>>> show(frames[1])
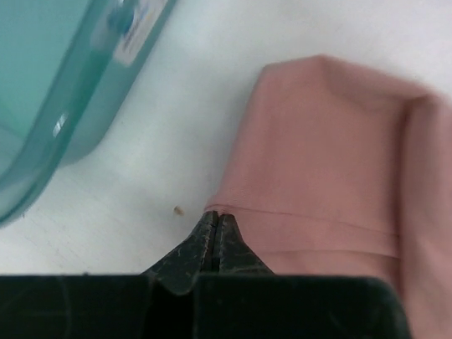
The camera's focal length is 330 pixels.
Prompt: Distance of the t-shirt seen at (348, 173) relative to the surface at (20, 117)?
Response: 21.5 centimeters

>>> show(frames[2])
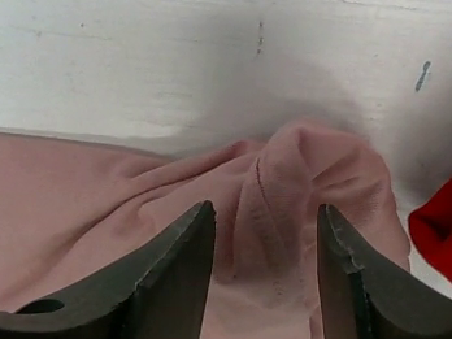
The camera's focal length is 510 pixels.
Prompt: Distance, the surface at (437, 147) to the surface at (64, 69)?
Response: 14.6 centimeters

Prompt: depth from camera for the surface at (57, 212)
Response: 19.4 centimeters

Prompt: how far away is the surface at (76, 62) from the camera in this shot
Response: 19.3 centimeters

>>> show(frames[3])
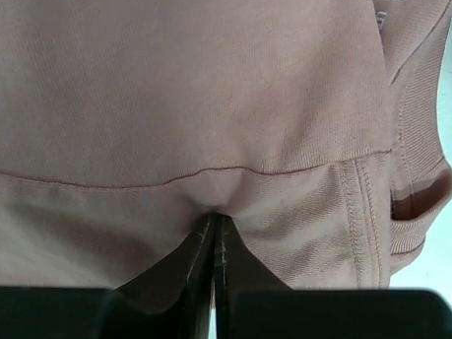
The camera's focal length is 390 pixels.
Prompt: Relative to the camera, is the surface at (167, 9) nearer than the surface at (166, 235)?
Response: yes

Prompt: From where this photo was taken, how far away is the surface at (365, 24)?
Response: 11.8 centimeters

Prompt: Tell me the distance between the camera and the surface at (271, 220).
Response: 14.5 centimeters

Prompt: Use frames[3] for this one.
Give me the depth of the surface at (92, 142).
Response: 12.4 centimeters

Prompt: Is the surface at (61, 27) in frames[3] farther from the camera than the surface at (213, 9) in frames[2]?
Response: no

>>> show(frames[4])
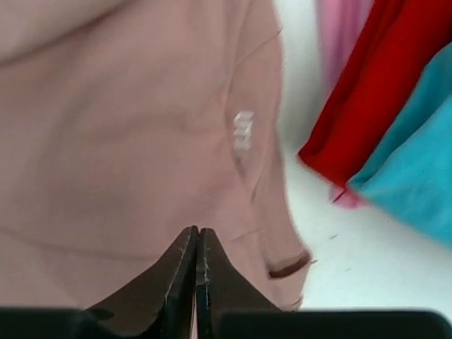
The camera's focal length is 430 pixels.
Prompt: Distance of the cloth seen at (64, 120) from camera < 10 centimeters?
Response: no

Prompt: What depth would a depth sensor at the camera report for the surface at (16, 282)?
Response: 23.3 centimeters

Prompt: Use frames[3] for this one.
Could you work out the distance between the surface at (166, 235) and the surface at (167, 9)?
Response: 7.8 centimeters

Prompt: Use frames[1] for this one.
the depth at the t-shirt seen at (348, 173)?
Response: 17.7 centimeters

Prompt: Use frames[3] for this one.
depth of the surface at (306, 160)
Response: 13.3 centimeters

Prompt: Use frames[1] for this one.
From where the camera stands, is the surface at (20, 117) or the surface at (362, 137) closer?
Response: the surface at (362, 137)

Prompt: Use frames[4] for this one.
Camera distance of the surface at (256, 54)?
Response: 23.5 centimeters

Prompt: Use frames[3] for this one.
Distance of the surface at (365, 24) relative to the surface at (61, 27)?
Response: 8.9 centimeters

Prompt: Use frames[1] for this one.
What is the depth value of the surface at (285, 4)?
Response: 18.1 centimeters

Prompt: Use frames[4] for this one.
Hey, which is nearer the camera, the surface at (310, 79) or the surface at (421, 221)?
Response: the surface at (421, 221)

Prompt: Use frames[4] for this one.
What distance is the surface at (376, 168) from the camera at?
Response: 20.7 centimeters

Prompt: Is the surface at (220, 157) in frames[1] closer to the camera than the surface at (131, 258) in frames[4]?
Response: yes

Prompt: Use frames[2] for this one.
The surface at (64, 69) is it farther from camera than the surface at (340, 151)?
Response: yes

